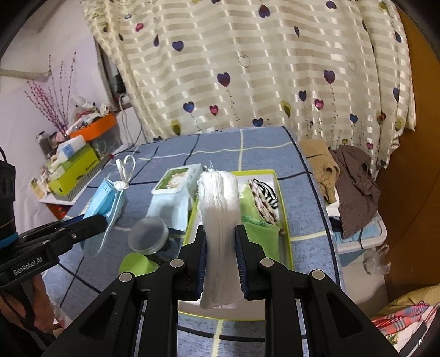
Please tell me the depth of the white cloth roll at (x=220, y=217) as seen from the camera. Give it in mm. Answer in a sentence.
The camera sees the white cloth roll at (x=220, y=217) at a depth of 112 mm.

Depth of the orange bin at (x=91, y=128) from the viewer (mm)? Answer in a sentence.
The distance between the camera and the orange bin at (x=91, y=128) comes out to 621 mm.

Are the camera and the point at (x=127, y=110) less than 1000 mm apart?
Yes

